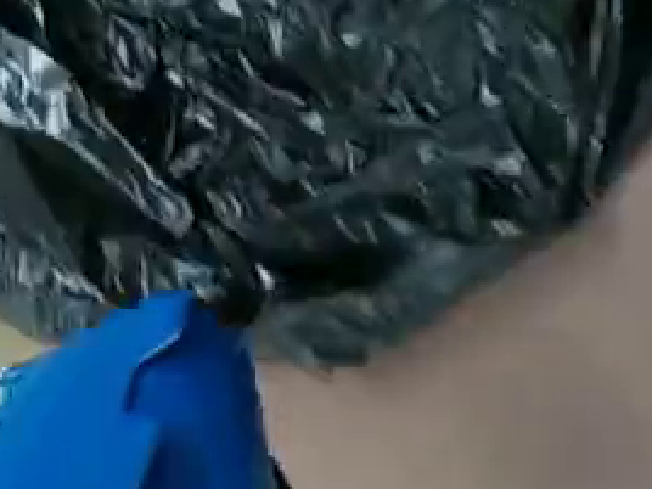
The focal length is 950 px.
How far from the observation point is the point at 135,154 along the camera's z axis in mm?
404

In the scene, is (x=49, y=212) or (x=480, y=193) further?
(x=49, y=212)

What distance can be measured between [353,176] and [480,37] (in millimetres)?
73

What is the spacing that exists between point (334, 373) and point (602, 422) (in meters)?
0.106

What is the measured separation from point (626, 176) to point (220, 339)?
21.6cm

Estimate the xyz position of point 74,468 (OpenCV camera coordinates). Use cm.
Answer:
(-2.9, 2.6, 10.6)

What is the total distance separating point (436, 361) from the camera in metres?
0.379

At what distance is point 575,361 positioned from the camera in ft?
1.152

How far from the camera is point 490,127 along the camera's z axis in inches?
12.70

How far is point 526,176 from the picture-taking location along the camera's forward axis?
319 millimetres

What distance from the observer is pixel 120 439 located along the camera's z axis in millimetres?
112

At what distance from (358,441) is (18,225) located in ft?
0.561

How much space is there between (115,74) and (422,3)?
5.82 inches

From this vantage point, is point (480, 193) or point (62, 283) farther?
point (62, 283)

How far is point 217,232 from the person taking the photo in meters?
0.390

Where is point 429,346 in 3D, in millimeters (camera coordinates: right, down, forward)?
(39, 39, 379)

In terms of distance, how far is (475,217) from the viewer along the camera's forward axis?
1.070 ft

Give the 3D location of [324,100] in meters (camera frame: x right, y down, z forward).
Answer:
(-0.001, -0.055, 0.363)

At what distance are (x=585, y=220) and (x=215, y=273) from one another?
141 millimetres

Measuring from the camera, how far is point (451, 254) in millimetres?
327
